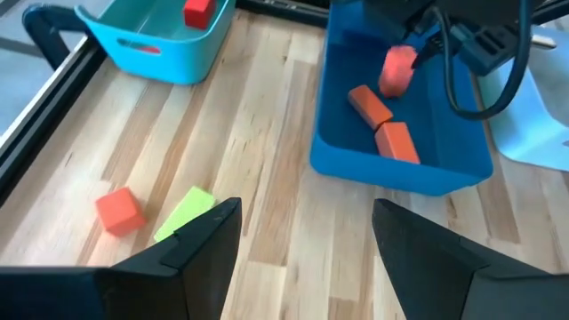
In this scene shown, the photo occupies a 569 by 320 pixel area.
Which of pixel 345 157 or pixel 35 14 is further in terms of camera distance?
pixel 35 14

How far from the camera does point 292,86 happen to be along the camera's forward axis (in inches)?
15.35

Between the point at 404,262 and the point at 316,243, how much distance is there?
0.213 m

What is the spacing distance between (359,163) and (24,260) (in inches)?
12.41

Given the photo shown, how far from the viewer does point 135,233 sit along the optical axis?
0.271 m

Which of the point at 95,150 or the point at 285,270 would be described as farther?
the point at 95,150

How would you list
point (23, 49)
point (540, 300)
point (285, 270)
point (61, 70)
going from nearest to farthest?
point (540, 300) → point (285, 270) → point (61, 70) → point (23, 49)

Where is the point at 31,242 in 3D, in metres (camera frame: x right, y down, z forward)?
(-0.228, 0.071, 0.255)

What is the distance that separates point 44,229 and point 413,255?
317mm

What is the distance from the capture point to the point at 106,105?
334 mm

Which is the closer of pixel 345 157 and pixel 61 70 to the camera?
pixel 345 157

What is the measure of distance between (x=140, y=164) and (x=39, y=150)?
4.03 inches

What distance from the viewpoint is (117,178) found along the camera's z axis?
294 millimetres

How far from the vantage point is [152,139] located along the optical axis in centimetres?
32.1

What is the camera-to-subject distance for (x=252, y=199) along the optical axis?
0.304 meters

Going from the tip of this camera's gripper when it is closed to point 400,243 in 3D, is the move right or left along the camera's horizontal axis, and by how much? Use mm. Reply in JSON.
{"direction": "right", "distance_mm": 24}

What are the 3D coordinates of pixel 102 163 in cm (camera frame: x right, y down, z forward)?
(-19.3, 0.0, 29.9)

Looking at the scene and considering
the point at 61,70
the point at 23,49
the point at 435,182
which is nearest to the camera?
the point at 435,182

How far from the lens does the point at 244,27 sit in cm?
43.5

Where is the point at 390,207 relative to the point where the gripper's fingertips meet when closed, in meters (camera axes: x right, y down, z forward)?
(0.025, -0.004, -0.014)

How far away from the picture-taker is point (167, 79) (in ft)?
1.156

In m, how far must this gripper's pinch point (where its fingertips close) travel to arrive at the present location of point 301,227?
0.193

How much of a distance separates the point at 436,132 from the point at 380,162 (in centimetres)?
15.4

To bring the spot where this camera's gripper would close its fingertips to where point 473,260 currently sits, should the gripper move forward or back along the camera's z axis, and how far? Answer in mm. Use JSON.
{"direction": "back", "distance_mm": 47}

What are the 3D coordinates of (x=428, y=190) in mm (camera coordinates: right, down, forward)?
(160, 32, 324)

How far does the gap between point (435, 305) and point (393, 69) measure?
0.361 metres

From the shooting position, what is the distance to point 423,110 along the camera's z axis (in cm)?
40.2
